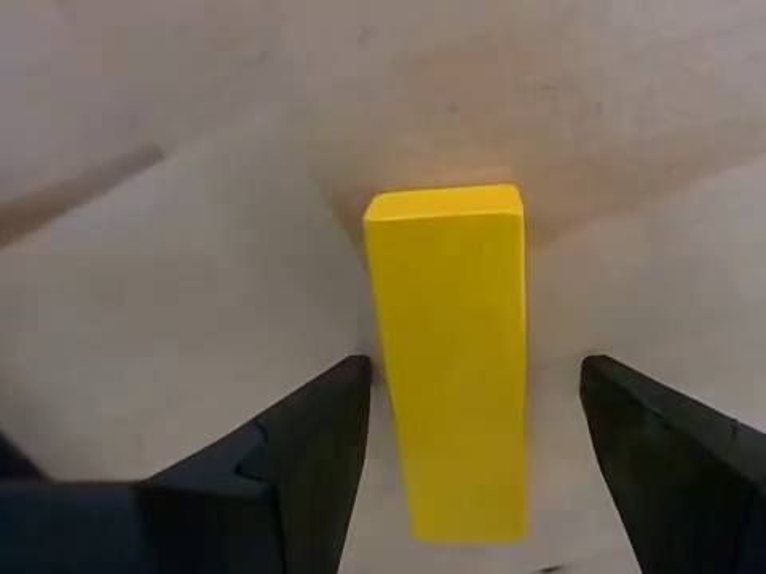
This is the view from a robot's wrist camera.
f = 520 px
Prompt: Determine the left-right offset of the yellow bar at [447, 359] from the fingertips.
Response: 0.3 in to the left

